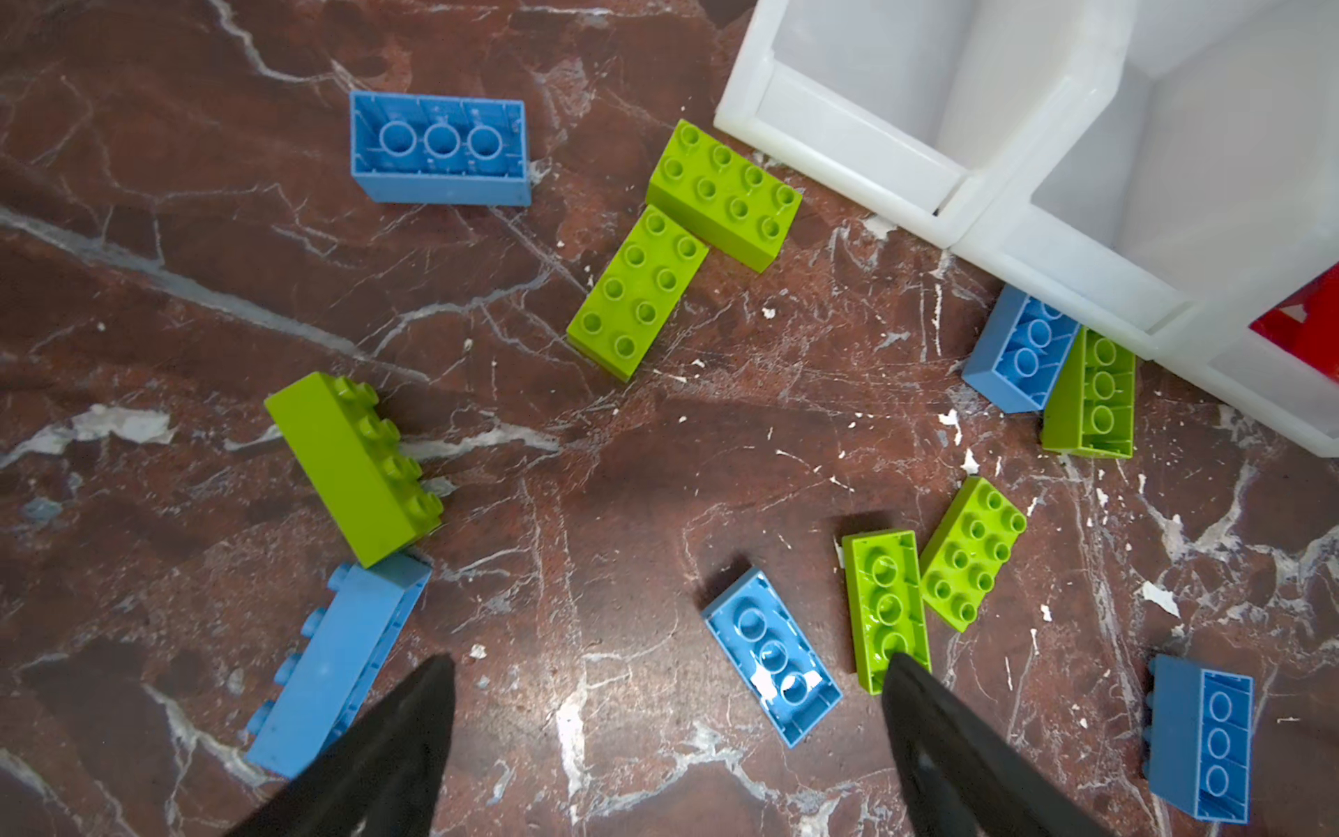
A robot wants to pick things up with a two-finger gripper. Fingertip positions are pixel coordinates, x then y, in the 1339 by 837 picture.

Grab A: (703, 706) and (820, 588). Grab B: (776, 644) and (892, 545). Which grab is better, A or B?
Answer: A

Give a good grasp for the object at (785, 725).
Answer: [[718, 692], [810, 608]]

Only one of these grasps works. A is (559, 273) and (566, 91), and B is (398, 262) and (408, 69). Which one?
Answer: B

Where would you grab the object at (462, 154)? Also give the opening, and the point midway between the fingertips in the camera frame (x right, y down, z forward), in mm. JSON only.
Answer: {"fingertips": [[347, 202], [558, 169]], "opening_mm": 86, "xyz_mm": [-89, -92, 200]}

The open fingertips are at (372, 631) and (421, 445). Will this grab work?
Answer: No

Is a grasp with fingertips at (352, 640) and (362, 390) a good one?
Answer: No

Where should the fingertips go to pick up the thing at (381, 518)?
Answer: [[326, 552], [469, 548]]

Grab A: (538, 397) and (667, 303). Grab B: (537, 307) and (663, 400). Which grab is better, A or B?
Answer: B

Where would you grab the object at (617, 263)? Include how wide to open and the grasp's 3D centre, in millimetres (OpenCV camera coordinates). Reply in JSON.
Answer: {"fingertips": [[584, 262], [685, 335]], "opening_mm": 54, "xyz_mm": [-14, -49, 210]}

